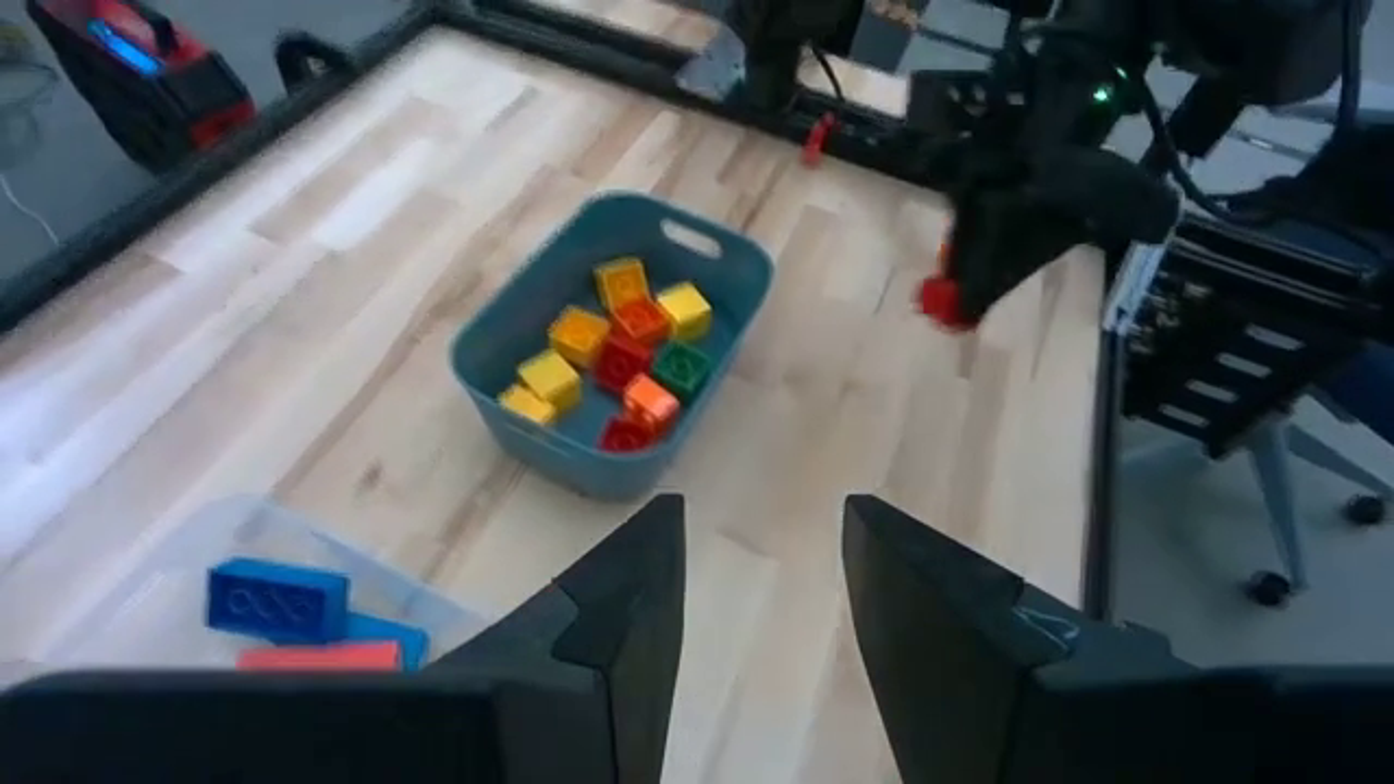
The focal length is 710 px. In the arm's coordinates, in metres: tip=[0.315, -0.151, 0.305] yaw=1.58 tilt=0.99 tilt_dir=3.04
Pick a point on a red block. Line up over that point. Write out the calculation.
Red block: pixel (626, 358)
Where the gripper would land: below the image
Offset right in the image ≈ -0.018 m
Offset up in the image ≈ 0.264 m
Image right, in the arm's axes = (cos(yaw), sin(yaw)) = (cos(1.58), sin(1.58)) = (-0.009, 1.000)
Image up, in the arm's axes = (-sin(yaw), cos(yaw)) = (-1.000, -0.009)
Move = offset right × image right + offset up × image up = -0.018 × (-0.009, 1.000) + 0.264 × (-1.000, -0.009) = (-0.264, -0.020) m
Target = tip + move = (0.315, -0.151) + (-0.264, -0.020) = (0.051, -0.171) m
Length of the move = √((-0.264)² + (-0.020)²) = 0.265 m
Lined up before the move (within 0.02 m)? 0.265 ≥ 0.02, so no
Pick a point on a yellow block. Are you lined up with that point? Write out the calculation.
Yellow block: pixel (685, 305)
Where the gripper would land: below the image
Offset right in the image ≈ 0.021 m
Offset up in the image ≈ 0.310 m
Image right, in the arm's axes = (cos(yaw), sin(yaw)) = (cos(1.58), sin(1.58)) = (-0.009, 1.000)
Image up, in the arm's axes = (-sin(yaw), cos(yaw)) = (-1.000, -0.009)
Move = offset right × image right + offset up × image up = 0.021 × (-0.009, 1.000) + 0.310 × (-1.000, -0.009) = (-0.310, 0.018) m
Target = tip + move = (0.315, -0.151) + (-0.310, 0.018) = (0.005, -0.133) m
Length of the move = √((-0.310)² + 0.018²) = 0.311 m
Lined up (within 0.02 m)? 0.311 ≥ 0.02, so no
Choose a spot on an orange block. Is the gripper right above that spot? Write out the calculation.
Orange block: pixel (650, 403)
Where the gripper would land: below the image
Offset right in the image ≈ 0.000 m
Offset up in the image ≈ 0.220 m
Image right, in the arm's axes = (cos(yaw), sin(yaw)) = (cos(1.58), sin(1.58)) = (-0.009, 1.000)
Image up, in the arm's axes = (-sin(yaw), cos(yaw)) = (-1.000, -0.009)
Move = offset right × image right + offset up × image up = 0.000 × (-0.009, 1.000) + 0.220 × (-1.000, -0.009) = (-0.220, -0.002) m
Target = tip + move = (0.315, -0.151) + (-0.220, -0.002) = (0.095, -0.153) m
Length of the move = √((-0.220)² + (-0.002)²) = 0.220 m
Lined up (within 0.02 m)? 0.220 ≥ 0.02, so no
